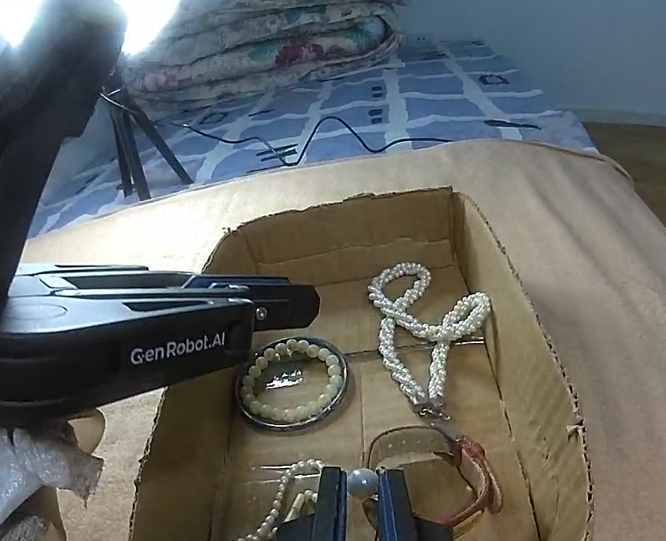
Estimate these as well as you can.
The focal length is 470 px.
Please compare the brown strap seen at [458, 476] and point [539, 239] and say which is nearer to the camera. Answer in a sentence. Between the brown strap seen at [458, 476] and point [539, 239], the one more in the foreground is the brown strap seen at [458, 476].
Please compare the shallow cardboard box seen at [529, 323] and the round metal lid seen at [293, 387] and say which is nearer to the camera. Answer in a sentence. Between the shallow cardboard box seen at [529, 323] and the round metal lid seen at [293, 387], the one more in the foreground is the shallow cardboard box.
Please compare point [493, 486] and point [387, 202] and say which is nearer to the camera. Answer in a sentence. Between point [493, 486] and point [387, 202], the one more in the foreground is point [493, 486].
